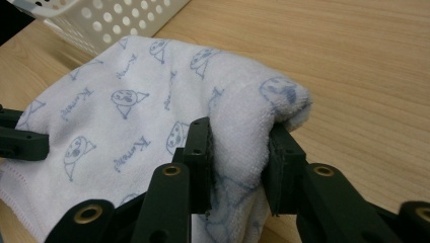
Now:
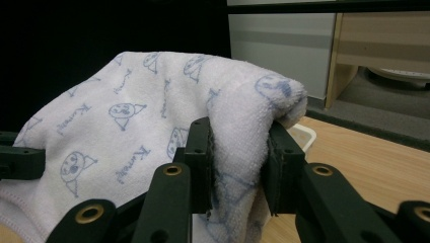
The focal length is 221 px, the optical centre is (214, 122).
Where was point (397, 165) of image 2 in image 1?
out of view
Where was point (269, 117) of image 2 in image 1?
moved
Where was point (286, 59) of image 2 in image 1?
out of view
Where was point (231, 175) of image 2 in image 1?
moved
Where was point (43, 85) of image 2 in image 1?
out of view
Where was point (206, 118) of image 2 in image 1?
moved
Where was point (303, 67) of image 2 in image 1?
out of view
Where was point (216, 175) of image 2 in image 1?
moved
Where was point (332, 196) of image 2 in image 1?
on the gripper
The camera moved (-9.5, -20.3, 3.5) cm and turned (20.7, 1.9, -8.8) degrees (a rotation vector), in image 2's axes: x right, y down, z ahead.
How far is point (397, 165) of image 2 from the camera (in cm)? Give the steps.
In image 1: out of view, so can't triangulate
Depth ~ 35.1 cm
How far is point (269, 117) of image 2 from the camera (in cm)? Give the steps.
In image 1: it moved, so can't triangulate
Depth ~ 8.8 cm
